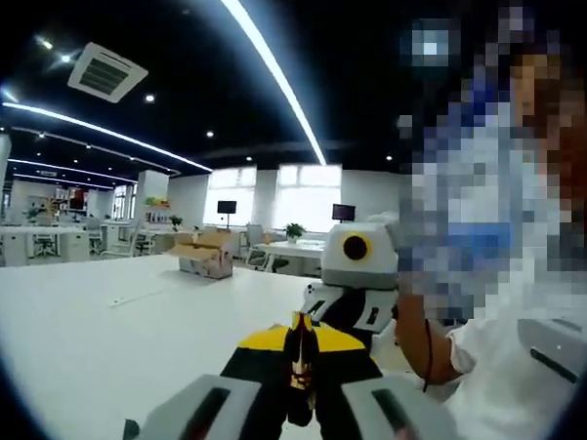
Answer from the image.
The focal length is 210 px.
> the depth at point <278, 65> in meters? No need to be exact.
1.6 meters
> please estimate depth for the cardboard box at <204, 254>
Use meters. No need to be exact.
0.8 meters
> distance from camera to point <269, 204> in meters? No need to be exact.
5.1 meters
> Quick one: depth of point <337, 159> in meters? No need to be exact.
4.8 meters
> From the camera's point of view, is point <287, 214> or point <335, 85> farther away?
point <287, 214>
